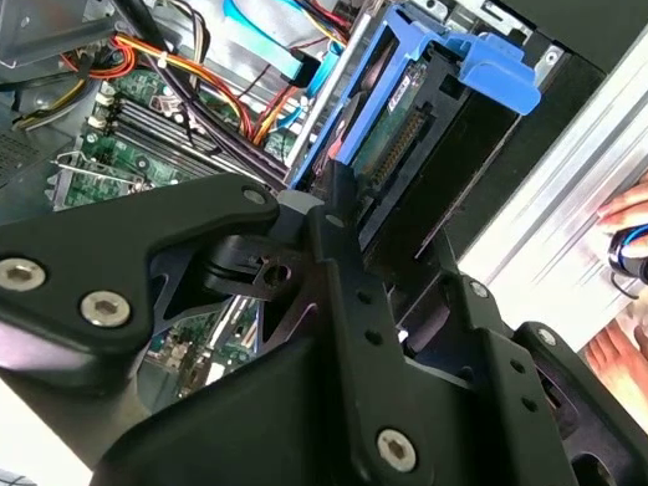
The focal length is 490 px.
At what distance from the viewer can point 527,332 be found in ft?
0.373

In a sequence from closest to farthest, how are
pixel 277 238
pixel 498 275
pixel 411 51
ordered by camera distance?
pixel 277 238 < pixel 411 51 < pixel 498 275

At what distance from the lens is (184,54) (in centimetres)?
37.5

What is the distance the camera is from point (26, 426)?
65 millimetres

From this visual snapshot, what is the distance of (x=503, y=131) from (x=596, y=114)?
0.338 m

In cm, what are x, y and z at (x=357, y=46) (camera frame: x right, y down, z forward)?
(1.6, -9.5, 23.7)

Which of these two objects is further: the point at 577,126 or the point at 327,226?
the point at 577,126

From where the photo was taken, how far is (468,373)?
98 mm

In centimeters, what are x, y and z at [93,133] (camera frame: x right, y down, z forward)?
(-18.7, -8.9, 40.3)

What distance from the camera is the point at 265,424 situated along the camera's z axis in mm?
67

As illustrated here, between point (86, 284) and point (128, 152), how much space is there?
0.371m

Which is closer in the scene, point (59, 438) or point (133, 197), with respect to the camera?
point (59, 438)

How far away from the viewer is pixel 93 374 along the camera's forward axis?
65 mm

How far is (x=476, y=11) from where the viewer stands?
20.6 centimetres

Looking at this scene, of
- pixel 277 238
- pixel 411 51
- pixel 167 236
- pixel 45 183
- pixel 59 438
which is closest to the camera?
pixel 59 438

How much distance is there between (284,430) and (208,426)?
0.010 m

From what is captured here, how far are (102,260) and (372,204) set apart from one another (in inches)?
2.85

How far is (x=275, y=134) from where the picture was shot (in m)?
0.342

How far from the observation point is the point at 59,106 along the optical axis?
38.2 centimetres

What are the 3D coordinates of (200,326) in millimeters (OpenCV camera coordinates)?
(-123, 84, 498)

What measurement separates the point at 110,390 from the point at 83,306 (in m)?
0.012

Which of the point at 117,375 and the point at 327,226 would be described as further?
the point at 327,226

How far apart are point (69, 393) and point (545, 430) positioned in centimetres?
7.2
